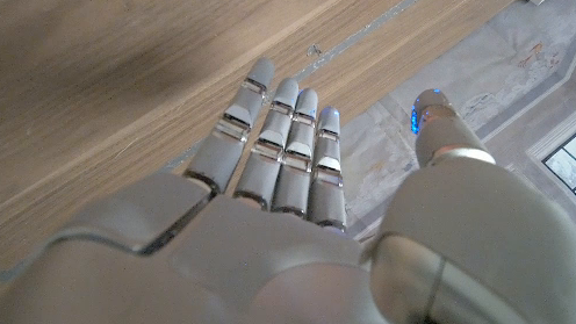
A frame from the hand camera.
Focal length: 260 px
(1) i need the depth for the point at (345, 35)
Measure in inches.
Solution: 12.6in
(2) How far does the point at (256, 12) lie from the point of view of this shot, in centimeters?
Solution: 22.2cm
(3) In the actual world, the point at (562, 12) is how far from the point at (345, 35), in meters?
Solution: 0.715m
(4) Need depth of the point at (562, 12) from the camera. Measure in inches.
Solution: 23.3in
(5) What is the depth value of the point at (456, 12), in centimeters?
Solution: 45.8cm
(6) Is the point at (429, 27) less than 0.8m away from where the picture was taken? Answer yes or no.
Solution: yes
